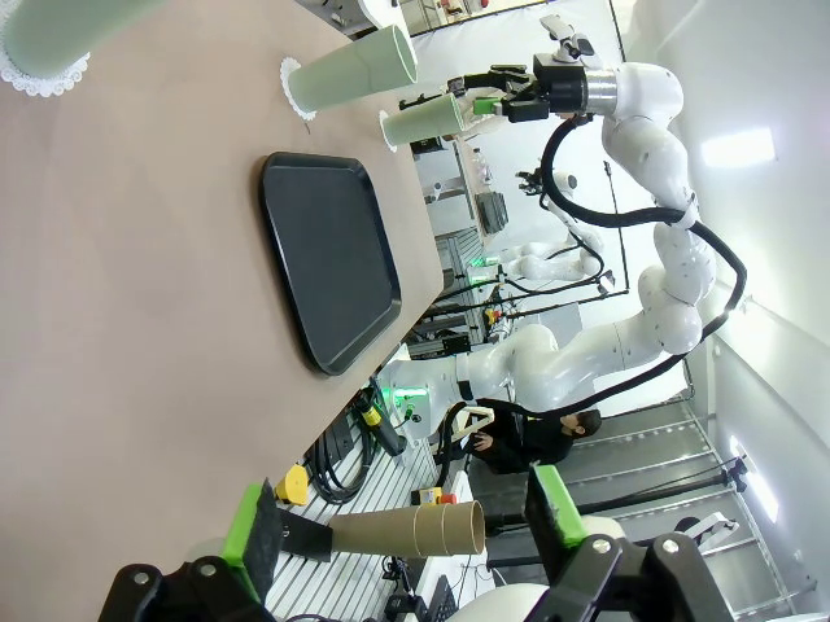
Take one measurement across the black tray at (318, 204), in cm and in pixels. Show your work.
Actual size ~ 26.7 cm
Edges: (305, 154), (360, 353)
Size in the image = sqrt((360 - 305)**2 + (353 - 154)**2) = 206 px
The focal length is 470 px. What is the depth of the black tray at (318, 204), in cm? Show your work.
Distance from the camera = focal length * actual size / size in the image = 470 * 26.7 / 206 = 60.9 cm
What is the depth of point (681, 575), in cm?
8.3
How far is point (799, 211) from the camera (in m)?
2.097
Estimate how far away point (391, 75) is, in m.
0.553
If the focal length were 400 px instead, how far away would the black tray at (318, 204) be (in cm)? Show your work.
Distance from the camera = focal length * actual size / size in the image = 400 * 26.7 / 206 = 51.8 cm
